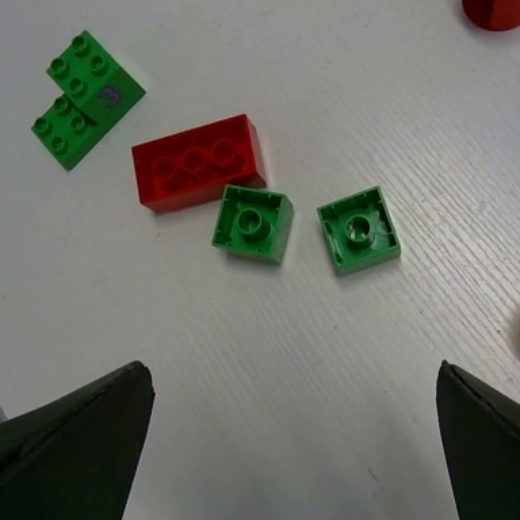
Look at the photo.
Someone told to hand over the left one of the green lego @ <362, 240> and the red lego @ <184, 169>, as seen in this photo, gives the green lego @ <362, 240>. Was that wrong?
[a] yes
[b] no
a
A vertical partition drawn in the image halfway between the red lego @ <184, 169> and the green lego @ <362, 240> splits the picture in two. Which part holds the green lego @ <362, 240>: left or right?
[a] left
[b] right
b
